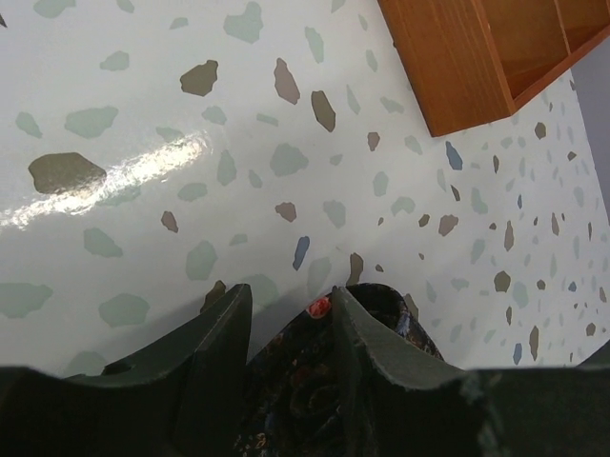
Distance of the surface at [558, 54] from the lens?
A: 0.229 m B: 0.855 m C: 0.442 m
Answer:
A
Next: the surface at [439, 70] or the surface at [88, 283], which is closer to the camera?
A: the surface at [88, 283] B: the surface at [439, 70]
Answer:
A
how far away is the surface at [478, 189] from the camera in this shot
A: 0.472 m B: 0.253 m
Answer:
B
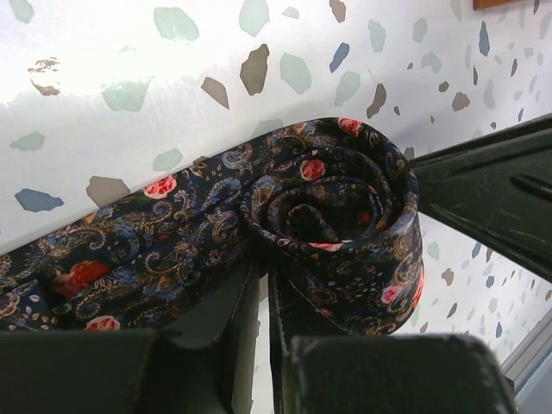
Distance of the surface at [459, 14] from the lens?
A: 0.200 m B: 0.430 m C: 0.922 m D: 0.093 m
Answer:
A
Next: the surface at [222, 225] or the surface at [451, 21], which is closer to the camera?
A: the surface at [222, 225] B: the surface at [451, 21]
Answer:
A
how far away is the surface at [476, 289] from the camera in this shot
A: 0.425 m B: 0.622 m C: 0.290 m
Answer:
C
